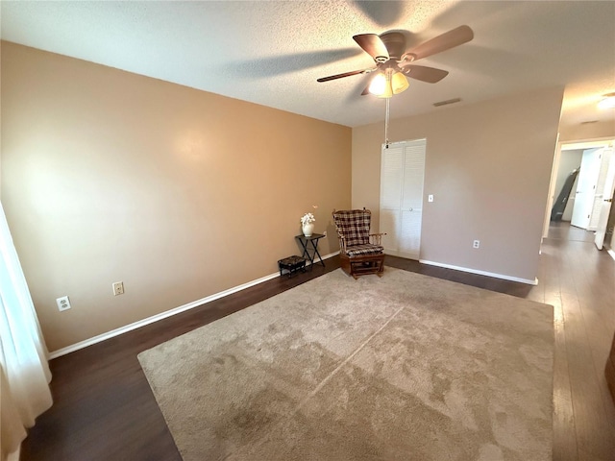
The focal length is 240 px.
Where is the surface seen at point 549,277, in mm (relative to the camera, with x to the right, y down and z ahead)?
(3439, 663, 3447)

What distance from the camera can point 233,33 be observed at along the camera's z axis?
1.69 m

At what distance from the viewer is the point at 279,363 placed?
6.32 feet

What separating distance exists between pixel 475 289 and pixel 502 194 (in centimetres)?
136

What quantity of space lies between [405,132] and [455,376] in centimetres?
357

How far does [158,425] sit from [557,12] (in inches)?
141

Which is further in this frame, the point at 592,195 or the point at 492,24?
the point at 592,195

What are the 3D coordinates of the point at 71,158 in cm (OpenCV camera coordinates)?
(-196, -60, 201)

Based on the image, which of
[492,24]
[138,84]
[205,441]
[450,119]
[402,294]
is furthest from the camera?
[450,119]

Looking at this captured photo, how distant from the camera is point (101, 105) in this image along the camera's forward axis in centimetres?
210

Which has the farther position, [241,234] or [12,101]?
[241,234]

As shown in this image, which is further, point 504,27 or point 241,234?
point 241,234

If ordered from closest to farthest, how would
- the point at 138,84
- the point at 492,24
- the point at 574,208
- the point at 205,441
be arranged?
the point at 205,441 → the point at 492,24 → the point at 138,84 → the point at 574,208

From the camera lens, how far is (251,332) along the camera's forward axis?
234cm

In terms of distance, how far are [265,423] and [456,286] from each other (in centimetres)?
285

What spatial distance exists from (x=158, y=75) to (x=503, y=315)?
4.17 metres

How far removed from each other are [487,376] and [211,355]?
6.93 ft

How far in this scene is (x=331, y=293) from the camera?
10.2ft

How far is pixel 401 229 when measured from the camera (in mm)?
4430

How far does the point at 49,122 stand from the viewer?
1.90 m

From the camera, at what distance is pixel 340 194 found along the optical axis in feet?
15.4

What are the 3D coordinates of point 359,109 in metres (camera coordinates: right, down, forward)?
(0.76, -1.76, 3.51)

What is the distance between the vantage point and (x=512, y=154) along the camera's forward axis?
3156 mm
